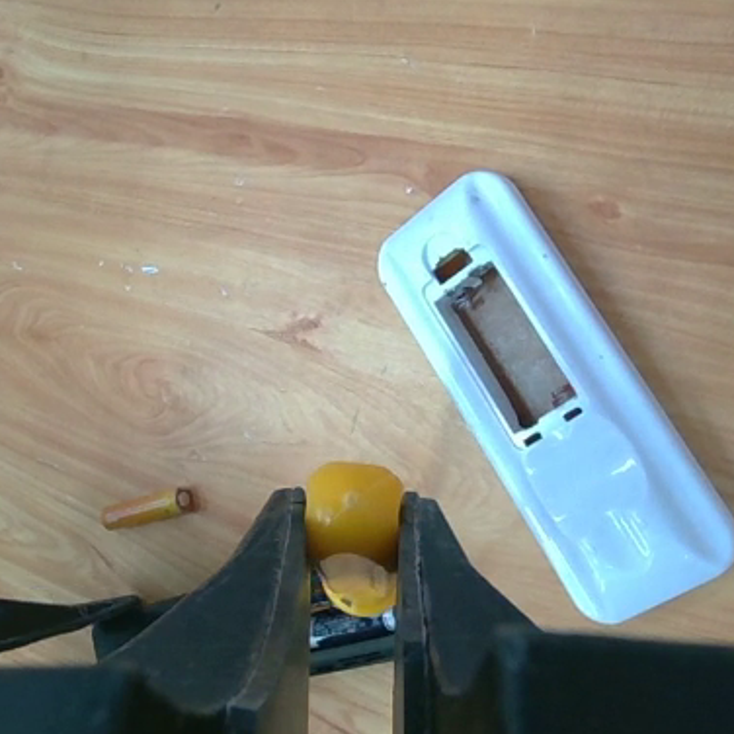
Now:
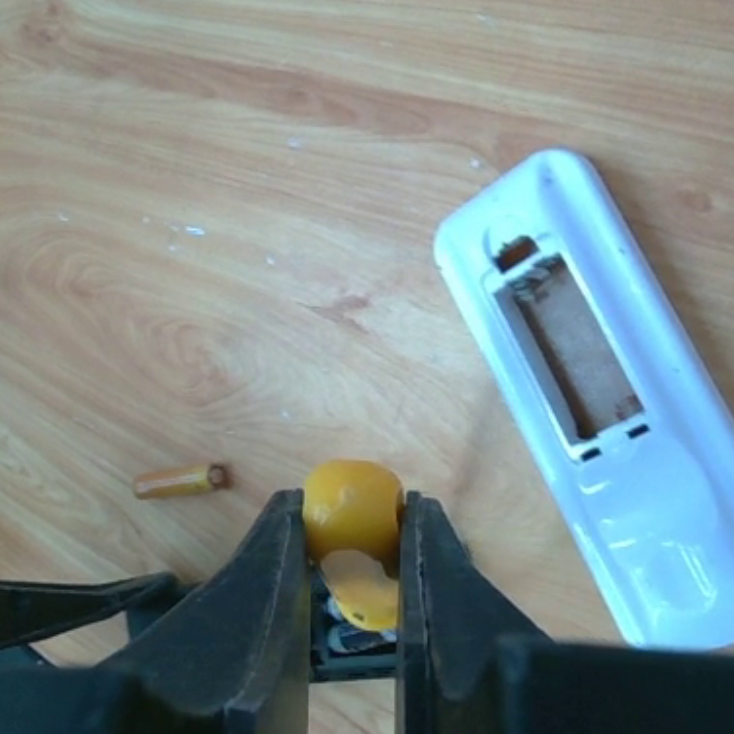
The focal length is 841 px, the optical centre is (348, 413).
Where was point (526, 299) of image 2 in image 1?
[464, 307]
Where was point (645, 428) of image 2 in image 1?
[578, 410]
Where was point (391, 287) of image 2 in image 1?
[339, 308]
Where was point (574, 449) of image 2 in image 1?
[518, 437]
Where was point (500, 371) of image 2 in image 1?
[446, 374]
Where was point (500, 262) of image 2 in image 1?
[439, 274]
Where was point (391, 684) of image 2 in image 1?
[366, 679]
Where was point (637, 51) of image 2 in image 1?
[544, 83]
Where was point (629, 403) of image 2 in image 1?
[563, 391]
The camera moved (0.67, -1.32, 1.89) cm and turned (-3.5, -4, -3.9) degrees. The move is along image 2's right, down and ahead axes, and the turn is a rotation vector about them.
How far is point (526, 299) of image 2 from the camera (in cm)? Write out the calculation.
In image 1: (464, 307)
Lens distortion: small
With the camera's turn undone = (464, 307) rotated by (3.5, 4, 3.9) degrees = (535, 263)
Shift in y = 263 − 299 = -36 px
Pixels from centre = 263 − 413 = -150 px
Depth = (focal length × move down − pixels from centre × move ahead) / shift = (841 × (-1.32) − (-150) × 1.89) / (-36) = (-1110.12 − (-283.5)) / (-36) = -826.62 / (-36) = 23.0 cm
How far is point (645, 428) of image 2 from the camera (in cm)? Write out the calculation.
In image 1: (578, 410)
Lens distortion: small
With the camera's turn undone = (578, 410) rotated by (3.5, 4, 3.9) degrees = (644, 376)
Shift in y = 376 − 428 = -52 px
Pixels from centre = 376 − 413 = -37 px
Depth = (focal length × move down − pixels from centre × move ahead) / shift = (841 × (-1.32) − (-37) × 1.89) / (-52) = (-1110.12 − (-69.93)) / (-52) = -1040.19 / (-52) = 20.0 cm
